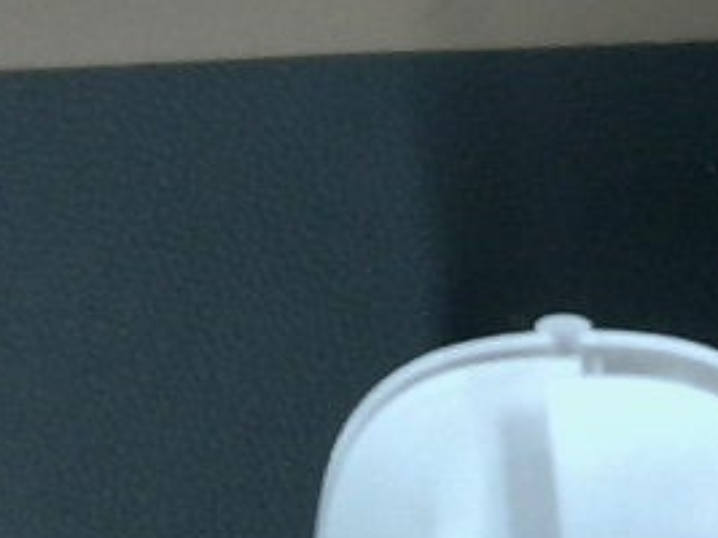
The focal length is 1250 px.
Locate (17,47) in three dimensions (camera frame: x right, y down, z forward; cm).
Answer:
(-4.7, -3.1, 17.6)

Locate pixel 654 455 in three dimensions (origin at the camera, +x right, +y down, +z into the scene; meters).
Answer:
(0.031, 0.020, 0.130)

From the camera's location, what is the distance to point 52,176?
0.587ft

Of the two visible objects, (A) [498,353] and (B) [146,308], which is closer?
(A) [498,353]

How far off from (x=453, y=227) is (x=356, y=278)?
16 mm

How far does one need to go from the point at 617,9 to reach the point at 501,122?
0.072ft

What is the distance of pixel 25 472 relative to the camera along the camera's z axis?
0.619 feet

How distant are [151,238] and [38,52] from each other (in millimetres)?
30

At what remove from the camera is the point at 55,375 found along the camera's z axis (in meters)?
0.18

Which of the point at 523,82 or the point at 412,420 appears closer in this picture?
the point at 412,420

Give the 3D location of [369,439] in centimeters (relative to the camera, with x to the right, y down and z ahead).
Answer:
(0.1, 1.8, 13.6)

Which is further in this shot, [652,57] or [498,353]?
[652,57]

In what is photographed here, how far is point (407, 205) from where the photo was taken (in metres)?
0.17

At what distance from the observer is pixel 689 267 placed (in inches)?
6.76

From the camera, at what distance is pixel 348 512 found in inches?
5.38

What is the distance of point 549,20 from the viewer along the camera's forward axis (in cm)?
16.8

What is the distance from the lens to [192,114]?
0.17m

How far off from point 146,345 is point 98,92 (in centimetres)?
3.6

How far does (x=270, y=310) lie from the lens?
0.589ft
